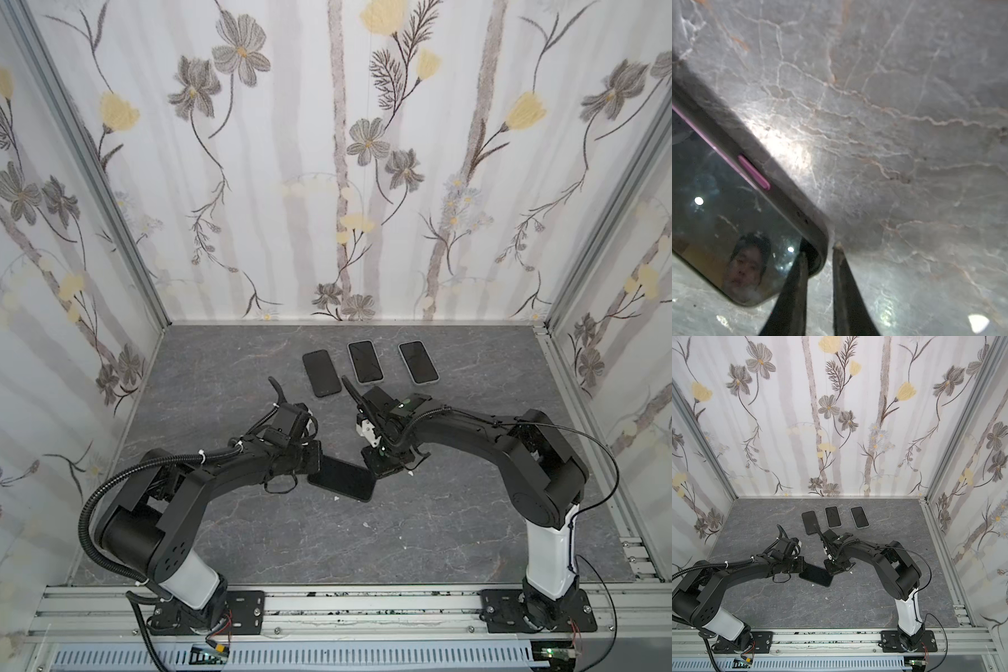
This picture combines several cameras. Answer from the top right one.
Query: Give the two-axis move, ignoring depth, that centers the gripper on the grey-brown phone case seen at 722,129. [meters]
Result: 0.041 meters to the left and 0.053 meters up
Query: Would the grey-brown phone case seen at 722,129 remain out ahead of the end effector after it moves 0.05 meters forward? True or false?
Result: False
